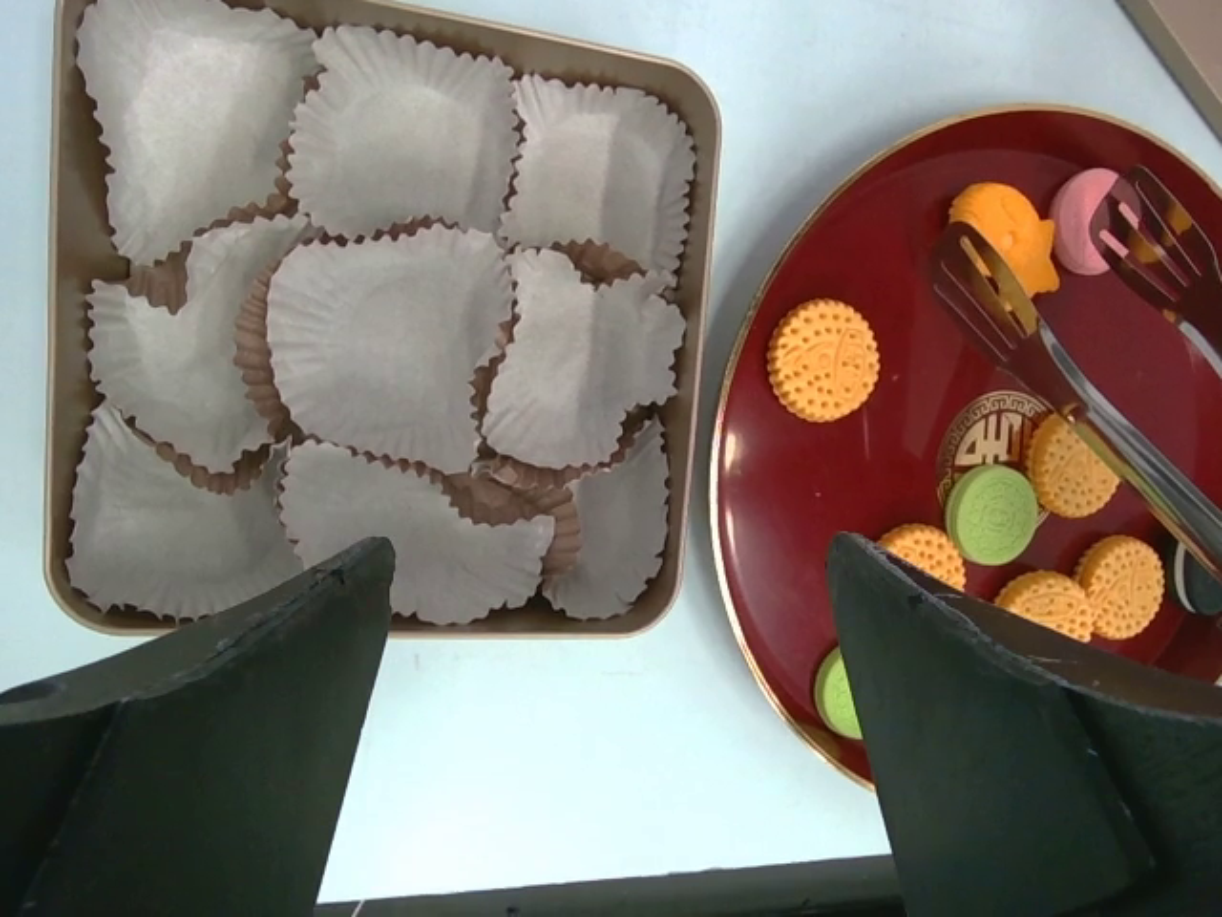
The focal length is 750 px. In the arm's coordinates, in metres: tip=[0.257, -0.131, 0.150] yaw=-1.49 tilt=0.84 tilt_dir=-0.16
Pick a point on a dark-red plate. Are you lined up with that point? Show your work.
Dark-red plate: at (795, 482)
Where the gripper would land if lowered vertically: (525, 492)
Error right in the picture ≈ 0.114 m
Error up in the picture ≈ -0.002 m
Picture right, in the arm's axes = (cos(yaw), sin(yaw)) = (cos(-1.49), sin(-1.49)) = (0.081, -0.997)
Picture up, in the arm's axes = (-sin(yaw), cos(yaw)) = (0.997, 0.081)
Move = error right × picture right + error up × picture up = 0.114 × (0.081, -0.997) + (-0.002) × (0.997, 0.081) = (0.007, -0.114) m
New position = tip + move = (0.257, -0.131) + (0.007, -0.114) = (0.264, -0.245) m
Length of the move = √(0.007² + (-0.114)²) = 0.114 m
Lined up (within 0.02 m)? 0.114 ≥ 0.02, so no
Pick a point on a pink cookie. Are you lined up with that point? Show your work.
Pink cookie: at (1079, 195)
Where the gripper would land if lowered vertically: (525, 492)
Error right in the picture ≈ 0.246 m
Error up in the picture ≈ 0.121 m
Picture right, in the arm's axes = (cos(yaw), sin(yaw)) = (cos(-1.49), sin(-1.49)) = (0.081, -0.997)
Picture up, in the arm's axes = (-sin(yaw), cos(yaw)) = (0.997, 0.081)
Move = error right × picture right + error up × picture up = 0.246 × (0.081, -0.997) + 0.121 × (0.997, 0.081) = (0.141, -0.235) m
New position = tip + move = (0.257, -0.131) + (0.141, -0.235) = (0.398, -0.366) m
Length of the move = √(0.141² + (-0.235)²) = 0.274 m
Lined up (within 0.02 m)? 0.274 ≥ 0.02, so no
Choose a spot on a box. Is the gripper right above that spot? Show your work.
Box: at (83, 256)
Where the gripper would land if lowered vertically: (525, 492)
Error right in the picture ≈ -0.127 m
Error up in the picture ≈ 0.074 m
Picture right, in the arm's axes = (cos(yaw), sin(yaw)) = (cos(-1.49), sin(-1.49)) = (0.081, -0.997)
Picture up, in the arm's axes = (-sin(yaw), cos(yaw)) = (0.997, 0.081)
Move = error right × picture right + error up × picture up = -0.127 × (0.081, -0.997) + 0.074 × (0.997, 0.081) = (0.063, 0.133) m
New position = tip + move = (0.257, -0.131) + (0.063, 0.133) = (0.320, 0.002) m
Length of the move = √(0.063² + 0.133²) = 0.147 m
Lined up (within 0.02 m)? 0.147 ≥ 0.02, so no
